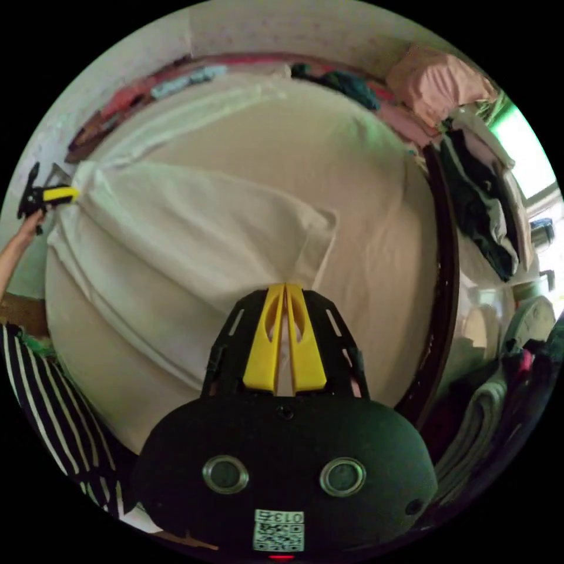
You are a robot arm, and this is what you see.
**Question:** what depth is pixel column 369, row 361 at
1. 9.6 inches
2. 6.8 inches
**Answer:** 2

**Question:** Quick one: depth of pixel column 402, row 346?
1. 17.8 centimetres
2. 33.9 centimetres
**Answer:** 1

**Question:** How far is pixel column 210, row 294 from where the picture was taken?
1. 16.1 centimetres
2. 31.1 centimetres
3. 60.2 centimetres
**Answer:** 1

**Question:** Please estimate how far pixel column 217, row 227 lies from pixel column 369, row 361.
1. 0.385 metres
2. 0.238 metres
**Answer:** 2

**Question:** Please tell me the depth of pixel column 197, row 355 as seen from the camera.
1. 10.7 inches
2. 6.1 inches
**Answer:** 2

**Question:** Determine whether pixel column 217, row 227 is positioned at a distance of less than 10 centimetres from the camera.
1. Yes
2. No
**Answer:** 2

